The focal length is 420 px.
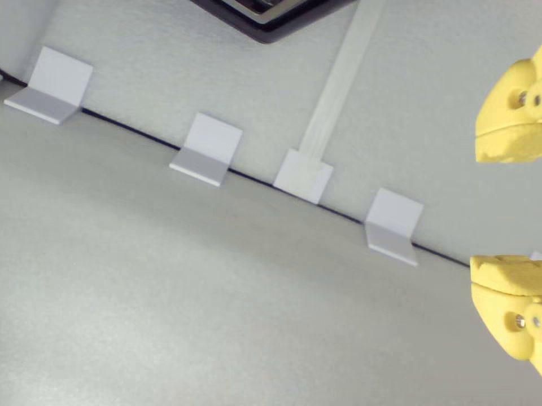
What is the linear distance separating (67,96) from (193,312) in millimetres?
334

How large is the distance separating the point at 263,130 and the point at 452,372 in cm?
38.1

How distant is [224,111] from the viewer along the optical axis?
1.944 feet

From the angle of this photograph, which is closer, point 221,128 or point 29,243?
point 29,243

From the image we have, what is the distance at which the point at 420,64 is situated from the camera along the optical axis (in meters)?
0.620

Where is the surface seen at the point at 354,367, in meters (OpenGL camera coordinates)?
(0.085, -0.167, -0.429)

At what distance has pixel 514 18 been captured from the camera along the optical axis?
2.079 feet

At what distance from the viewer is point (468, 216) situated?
657mm

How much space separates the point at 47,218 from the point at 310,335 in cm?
29.7

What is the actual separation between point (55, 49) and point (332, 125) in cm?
38.8

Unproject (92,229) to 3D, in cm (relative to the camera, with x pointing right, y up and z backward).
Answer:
(-18.7, -2.8, -43.3)

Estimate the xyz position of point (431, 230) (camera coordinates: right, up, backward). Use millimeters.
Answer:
(241, -42, -647)

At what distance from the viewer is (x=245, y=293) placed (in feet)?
1.435

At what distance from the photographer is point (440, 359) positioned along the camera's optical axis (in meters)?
0.467

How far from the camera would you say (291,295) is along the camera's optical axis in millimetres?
453

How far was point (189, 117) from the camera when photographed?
1.908ft

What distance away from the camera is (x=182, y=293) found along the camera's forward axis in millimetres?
417

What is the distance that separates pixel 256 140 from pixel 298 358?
12.23 inches

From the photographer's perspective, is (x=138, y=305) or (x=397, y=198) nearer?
(x=138, y=305)

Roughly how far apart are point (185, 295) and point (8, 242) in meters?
0.179
